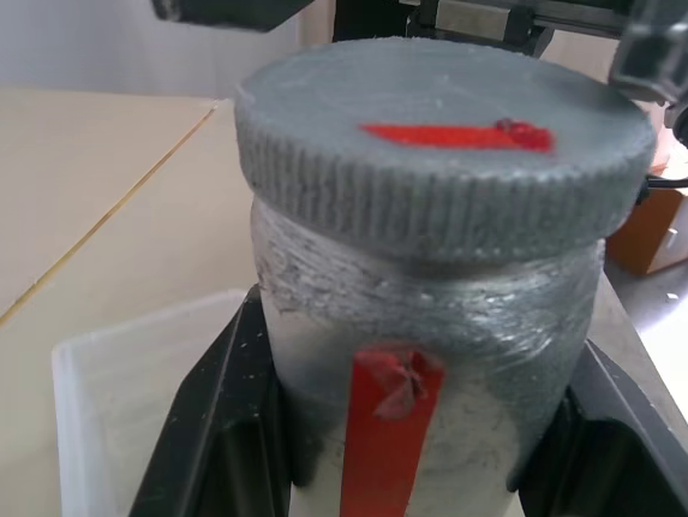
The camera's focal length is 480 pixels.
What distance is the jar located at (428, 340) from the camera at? 53 mm
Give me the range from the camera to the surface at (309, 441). 65 mm
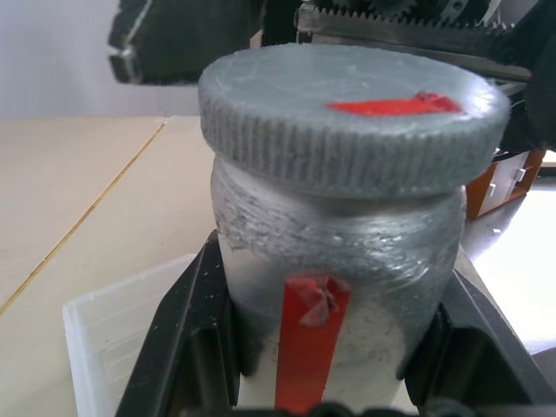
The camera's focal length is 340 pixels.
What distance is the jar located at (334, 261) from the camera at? 53 mm
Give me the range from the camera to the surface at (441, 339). 62 mm
